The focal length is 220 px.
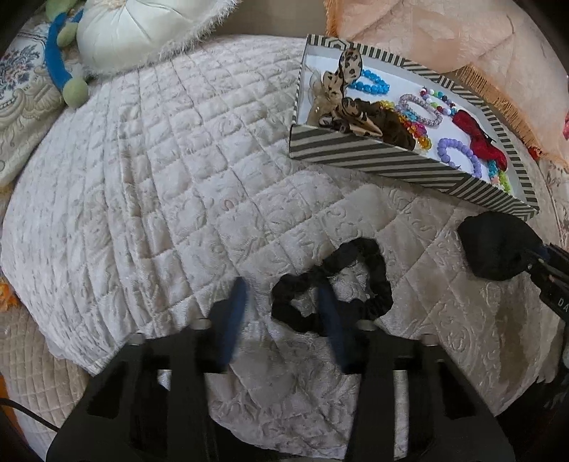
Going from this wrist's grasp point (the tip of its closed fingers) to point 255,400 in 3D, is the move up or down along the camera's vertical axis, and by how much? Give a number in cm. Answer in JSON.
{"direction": "down", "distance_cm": 6.3}

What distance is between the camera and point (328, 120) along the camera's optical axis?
0.455 ft

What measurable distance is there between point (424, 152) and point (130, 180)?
0.27 metres

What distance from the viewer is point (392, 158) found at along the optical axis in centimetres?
13.6

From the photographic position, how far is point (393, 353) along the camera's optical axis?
6.2 cm

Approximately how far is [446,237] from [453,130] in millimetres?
172

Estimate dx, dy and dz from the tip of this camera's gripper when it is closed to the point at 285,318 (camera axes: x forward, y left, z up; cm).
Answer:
(-1.8, -0.2, -1.1)

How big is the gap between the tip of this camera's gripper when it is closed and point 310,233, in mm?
40

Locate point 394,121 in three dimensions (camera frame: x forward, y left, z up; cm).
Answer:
(15.2, -9.6, 9.6)

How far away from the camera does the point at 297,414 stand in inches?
3.85

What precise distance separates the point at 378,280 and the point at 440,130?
215 mm

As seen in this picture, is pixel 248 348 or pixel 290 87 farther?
pixel 290 87

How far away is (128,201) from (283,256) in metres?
0.13

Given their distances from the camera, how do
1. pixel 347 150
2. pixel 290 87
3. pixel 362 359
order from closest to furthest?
1. pixel 362 359
2. pixel 347 150
3. pixel 290 87

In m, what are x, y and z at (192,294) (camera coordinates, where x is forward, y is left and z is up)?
(0.120, 0.053, -0.037)

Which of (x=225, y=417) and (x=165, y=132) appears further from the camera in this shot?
(x=165, y=132)

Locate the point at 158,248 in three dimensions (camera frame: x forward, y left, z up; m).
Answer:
(0.130, 0.082, -0.010)

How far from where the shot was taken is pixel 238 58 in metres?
0.24

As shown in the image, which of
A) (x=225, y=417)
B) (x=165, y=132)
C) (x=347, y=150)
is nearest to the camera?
(x=225, y=417)

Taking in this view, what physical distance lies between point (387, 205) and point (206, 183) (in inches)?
5.31

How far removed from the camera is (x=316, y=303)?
11.9 cm

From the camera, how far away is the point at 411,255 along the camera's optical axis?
135 millimetres

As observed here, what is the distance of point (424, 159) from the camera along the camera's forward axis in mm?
127

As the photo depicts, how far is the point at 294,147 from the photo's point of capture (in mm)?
147

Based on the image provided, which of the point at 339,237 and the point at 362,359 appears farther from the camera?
the point at 339,237

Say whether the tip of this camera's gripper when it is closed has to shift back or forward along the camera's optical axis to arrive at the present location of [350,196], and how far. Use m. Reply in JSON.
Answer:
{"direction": "forward", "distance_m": 0.021}

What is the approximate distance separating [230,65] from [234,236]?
251mm
